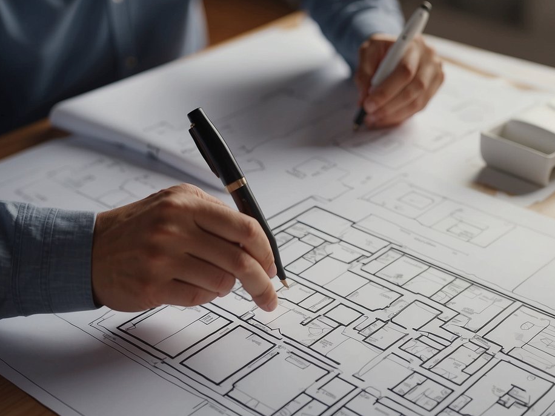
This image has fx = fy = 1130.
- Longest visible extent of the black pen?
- 13.6 cm.
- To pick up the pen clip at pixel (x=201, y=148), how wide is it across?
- It measures about 0.4 cm.
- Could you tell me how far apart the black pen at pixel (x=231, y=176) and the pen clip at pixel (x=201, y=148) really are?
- roughly 3.3 cm
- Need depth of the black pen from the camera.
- It's roughly 76.8 cm from the lens.
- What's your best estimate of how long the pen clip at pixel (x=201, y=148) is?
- I'd say 4.0 cm.
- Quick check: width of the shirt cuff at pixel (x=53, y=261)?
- 6.8 cm
